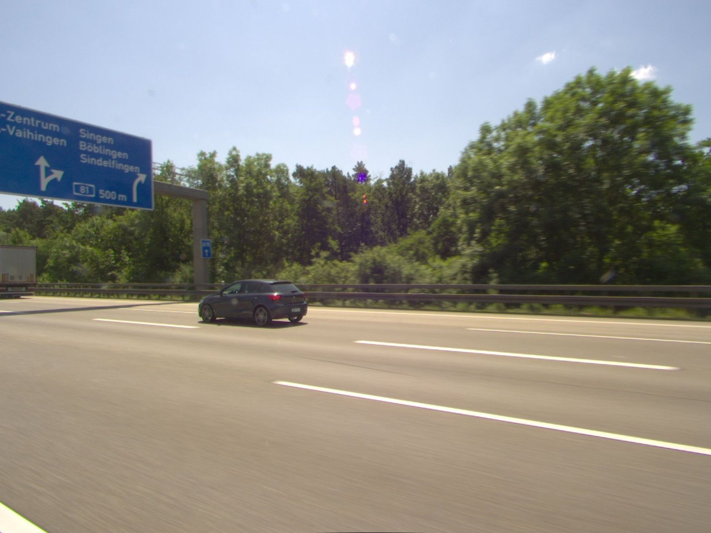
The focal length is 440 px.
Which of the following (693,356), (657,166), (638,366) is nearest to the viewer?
(638,366)

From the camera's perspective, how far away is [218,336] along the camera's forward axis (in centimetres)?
1120

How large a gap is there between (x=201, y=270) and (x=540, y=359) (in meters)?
27.5

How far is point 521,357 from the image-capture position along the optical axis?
803cm

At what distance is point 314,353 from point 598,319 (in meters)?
11.4

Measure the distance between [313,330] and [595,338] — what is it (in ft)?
23.8

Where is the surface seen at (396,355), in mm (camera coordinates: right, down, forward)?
(787, 1645, 8321)

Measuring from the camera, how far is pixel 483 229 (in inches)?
958

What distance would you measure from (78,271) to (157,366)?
46.2 m

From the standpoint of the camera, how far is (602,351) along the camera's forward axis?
8654mm

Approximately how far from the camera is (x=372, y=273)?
28.0 meters

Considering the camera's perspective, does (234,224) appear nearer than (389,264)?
No

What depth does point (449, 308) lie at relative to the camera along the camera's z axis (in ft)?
63.8

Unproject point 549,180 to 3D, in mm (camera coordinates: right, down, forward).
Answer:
(9523, -4073, 21163)

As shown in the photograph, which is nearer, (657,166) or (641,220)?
(657,166)

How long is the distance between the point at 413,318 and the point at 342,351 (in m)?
7.21

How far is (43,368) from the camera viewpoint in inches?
293

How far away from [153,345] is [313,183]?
99.9 feet

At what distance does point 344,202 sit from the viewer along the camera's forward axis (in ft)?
198

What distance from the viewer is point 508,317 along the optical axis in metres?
15.8

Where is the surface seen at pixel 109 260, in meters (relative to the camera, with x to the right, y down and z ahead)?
(-24.77, -0.60, 44.79)

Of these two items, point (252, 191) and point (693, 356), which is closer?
point (693, 356)

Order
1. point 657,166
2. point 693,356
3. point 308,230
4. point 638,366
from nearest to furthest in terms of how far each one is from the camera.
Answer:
point 638,366, point 693,356, point 657,166, point 308,230
